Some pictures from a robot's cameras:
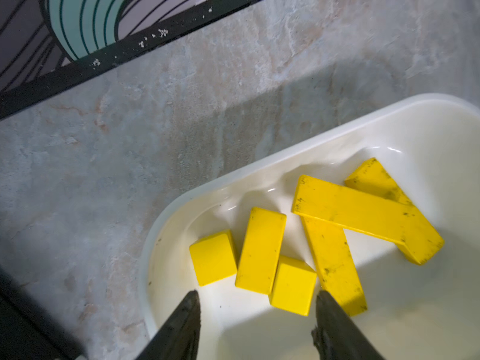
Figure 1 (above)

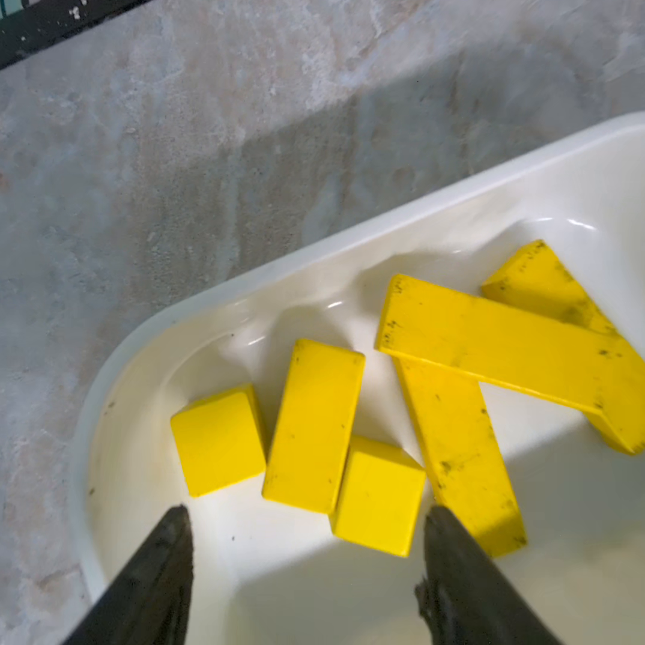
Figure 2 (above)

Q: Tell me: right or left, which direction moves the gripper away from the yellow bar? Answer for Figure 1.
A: left
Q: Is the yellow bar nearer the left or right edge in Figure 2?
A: right
